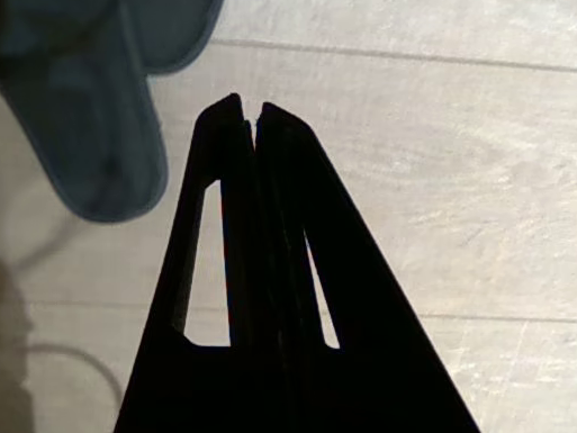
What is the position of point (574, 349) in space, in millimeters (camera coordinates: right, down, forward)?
(221, 102, 617)

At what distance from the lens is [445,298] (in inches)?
22.43

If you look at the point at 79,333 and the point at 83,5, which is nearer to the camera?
the point at 83,5

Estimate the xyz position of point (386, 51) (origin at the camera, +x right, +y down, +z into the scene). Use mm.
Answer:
(60, -107, 467)

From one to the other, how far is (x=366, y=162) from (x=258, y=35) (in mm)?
118

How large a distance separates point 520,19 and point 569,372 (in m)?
0.302

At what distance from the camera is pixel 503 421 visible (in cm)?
64.0

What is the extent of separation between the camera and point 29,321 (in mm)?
511

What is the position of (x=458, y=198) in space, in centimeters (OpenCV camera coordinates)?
(11.6, -1.4, 53.1)

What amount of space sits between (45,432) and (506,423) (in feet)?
1.230

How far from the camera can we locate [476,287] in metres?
0.570

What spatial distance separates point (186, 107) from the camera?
1.497 feet

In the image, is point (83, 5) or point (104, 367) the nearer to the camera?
point (83, 5)

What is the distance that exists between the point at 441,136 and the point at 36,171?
10.72 inches

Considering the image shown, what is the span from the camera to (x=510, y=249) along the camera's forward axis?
0.559 metres

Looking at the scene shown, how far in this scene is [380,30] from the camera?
18.10 inches

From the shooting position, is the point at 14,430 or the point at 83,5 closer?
the point at 83,5

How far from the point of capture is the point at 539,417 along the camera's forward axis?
25.42 inches

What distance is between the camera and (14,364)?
0.526 meters

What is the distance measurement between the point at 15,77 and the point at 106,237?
0.131 m

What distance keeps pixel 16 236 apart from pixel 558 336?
0.421m
